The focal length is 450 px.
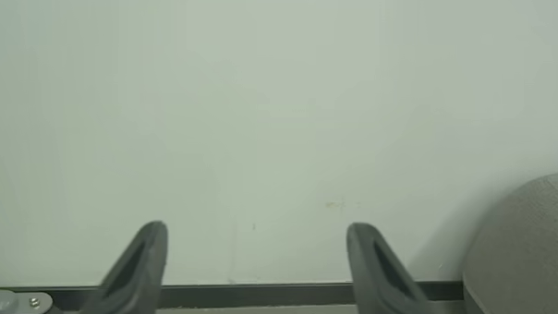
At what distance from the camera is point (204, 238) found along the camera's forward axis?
68.6 cm

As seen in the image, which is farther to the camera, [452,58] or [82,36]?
[452,58]

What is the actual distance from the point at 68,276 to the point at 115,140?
248 millimetres

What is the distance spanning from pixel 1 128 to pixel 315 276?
1.742ft

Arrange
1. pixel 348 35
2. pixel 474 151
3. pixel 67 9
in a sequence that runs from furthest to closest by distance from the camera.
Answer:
pixel 474 151
pixel 348 35
pixel 67 9

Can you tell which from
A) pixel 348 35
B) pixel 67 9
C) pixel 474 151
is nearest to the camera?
pixel 67 9

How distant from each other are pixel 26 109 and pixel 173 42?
20.0cm

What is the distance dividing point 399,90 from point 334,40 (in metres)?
0.122

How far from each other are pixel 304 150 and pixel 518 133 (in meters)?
0.343

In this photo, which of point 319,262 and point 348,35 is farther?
point 319,262

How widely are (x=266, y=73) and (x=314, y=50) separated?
0.067 m

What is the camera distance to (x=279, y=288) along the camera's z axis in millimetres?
763

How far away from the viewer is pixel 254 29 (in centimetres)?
56.4

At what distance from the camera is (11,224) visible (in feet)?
1.980

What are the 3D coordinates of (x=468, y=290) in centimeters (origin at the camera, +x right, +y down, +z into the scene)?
(32.2, 22.4, 73.6)

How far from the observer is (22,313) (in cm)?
60.1

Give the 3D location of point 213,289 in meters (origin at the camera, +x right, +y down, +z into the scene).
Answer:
(-0.108, 0.224, 0.732)

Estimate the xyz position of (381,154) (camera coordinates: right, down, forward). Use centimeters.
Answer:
(15.5, -0.2, 68.4)

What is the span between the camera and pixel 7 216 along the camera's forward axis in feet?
1.961

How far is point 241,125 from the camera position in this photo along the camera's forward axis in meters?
0.617

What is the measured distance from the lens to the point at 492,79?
26.14 inches

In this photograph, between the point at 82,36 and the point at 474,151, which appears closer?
the point at 82,36

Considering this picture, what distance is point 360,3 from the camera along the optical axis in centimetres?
57.7
